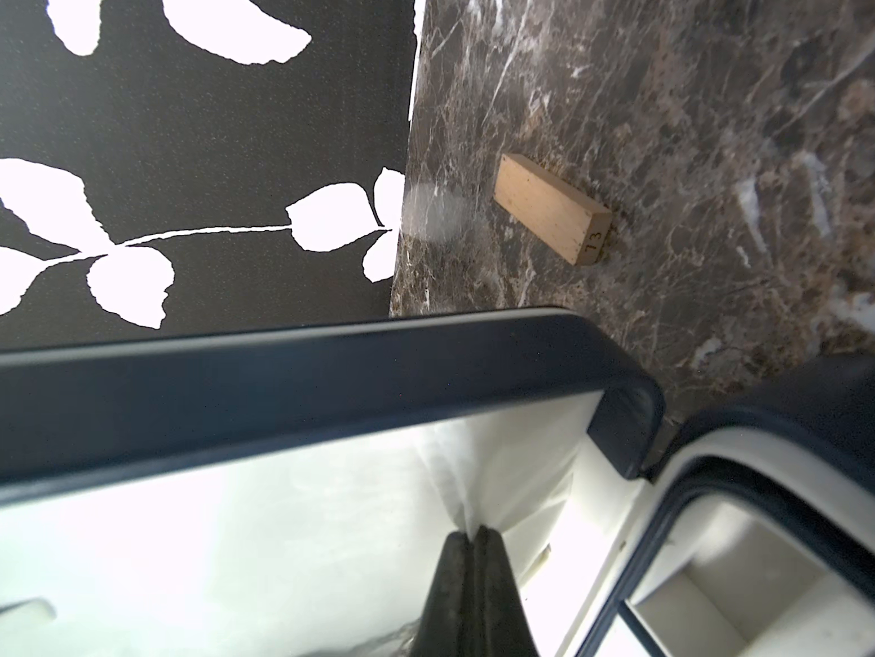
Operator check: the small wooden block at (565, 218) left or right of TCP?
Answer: Right
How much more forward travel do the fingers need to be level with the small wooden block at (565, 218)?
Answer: 0.117 m
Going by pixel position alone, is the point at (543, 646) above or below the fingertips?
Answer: Below
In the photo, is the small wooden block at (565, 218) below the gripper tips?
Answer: No
